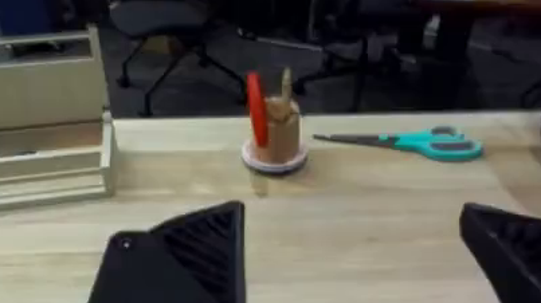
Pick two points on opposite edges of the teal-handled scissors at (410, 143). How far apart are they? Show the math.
Real size: about 16.8 cm
Edges: (344, 143), (479, 143)
Size in pixels = 479 - 344 = 135 px
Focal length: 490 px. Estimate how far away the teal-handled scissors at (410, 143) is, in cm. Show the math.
Distance = focal length * real size / size in pixels = 490 * 16.8 / 135 = 61.0 cm
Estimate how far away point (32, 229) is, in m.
0.514
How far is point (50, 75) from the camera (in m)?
0.582
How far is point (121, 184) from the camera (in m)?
0.575
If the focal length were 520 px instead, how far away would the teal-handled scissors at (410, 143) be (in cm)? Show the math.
Distance = focal length * real size / size in pixels = 520 * 16.8 / 135 = 64.7 cm
